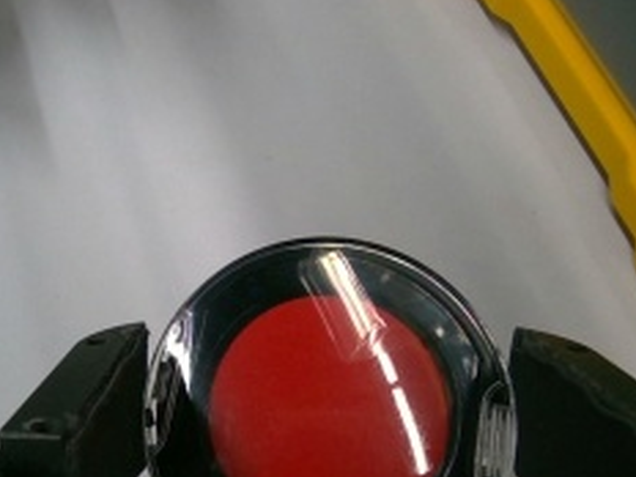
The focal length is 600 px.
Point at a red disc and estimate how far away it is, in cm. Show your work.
Pixel: (327, 409)
Edges: (209, 416), (448, 416)
Apparent span = 448 - 209 = 239 px
True span ≈ 3.3 cm
Distance from the camera = focal length · true span / apparent span = 600 · 3.3 / 239 = 8.3 cm
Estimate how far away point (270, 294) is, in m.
0.087
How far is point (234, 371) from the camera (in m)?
0.085
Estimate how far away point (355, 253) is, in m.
0.089
